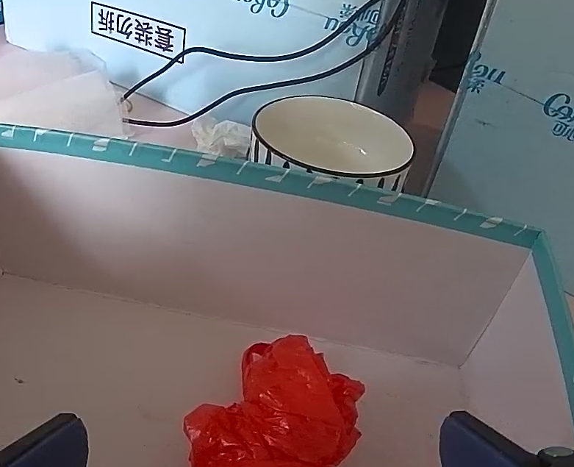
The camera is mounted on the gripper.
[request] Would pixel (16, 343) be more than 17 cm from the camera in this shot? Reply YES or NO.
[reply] YES
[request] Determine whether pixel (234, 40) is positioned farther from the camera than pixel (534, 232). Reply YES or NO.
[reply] YES
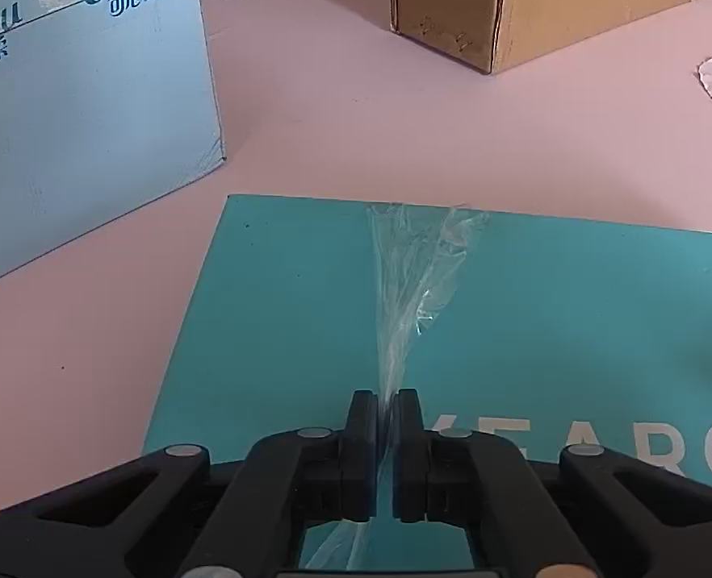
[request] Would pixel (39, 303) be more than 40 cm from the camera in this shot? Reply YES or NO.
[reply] NO
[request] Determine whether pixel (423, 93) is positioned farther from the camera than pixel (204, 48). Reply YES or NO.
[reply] YES
